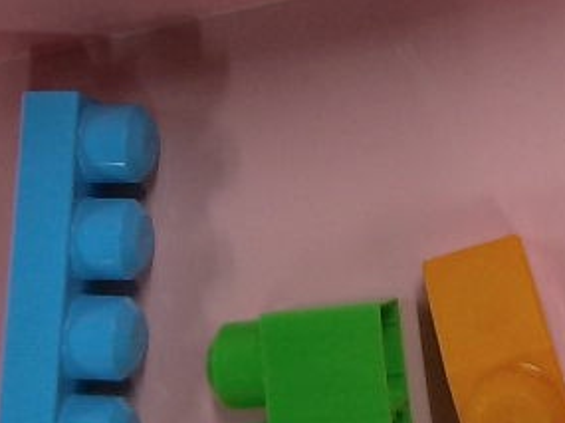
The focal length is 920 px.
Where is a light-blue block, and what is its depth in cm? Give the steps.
Pixel: (86, 151)
Endpoints: (9, 291), (132, 301)
Size in the image = sqrt((132 - 9)^2 + (301 - 291)^2) = 123 px
Real size ≈ 3.9 cm
Distance = focal length * real size / size in the image = 920 * 3.9 / 123 = 29.2 cm
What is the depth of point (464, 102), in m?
0.309
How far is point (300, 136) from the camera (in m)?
0.319
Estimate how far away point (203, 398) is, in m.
0.312
